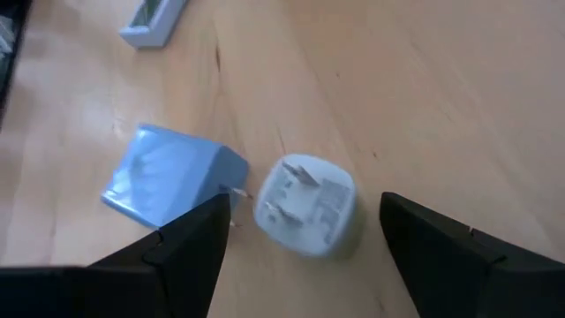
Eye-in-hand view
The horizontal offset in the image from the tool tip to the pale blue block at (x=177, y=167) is 6 centimeters to the left.
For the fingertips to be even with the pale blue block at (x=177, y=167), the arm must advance 2 centimeters.
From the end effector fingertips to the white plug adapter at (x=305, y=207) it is 2 centimeters.
